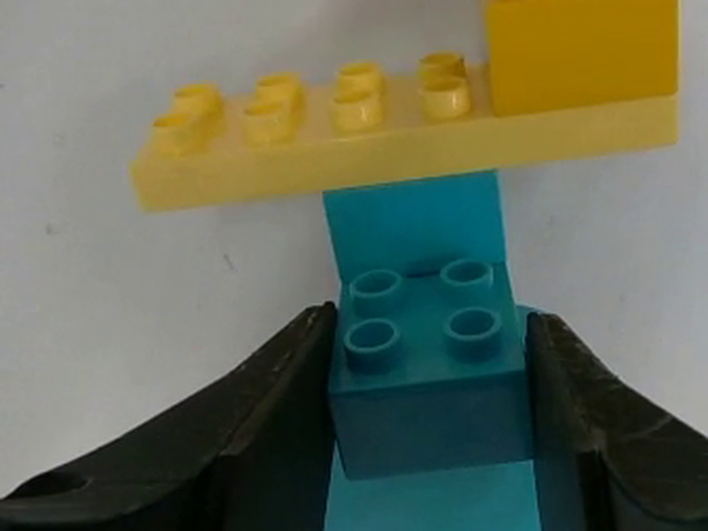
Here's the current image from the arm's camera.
Depth estimate for the teal lego brick at (420, 382), please.
Options: 213 millimeters | 127 millimeters
127 millimeters
Depth to the surface at (222, 270), please.
Options: 432 millimeters | 218 millimeters
218 millimeters
Give me the range from the camera to the surface at (95, 173).
Options: 97 millimeters | 212 millimeters | 44 millimeters
212 millimeters
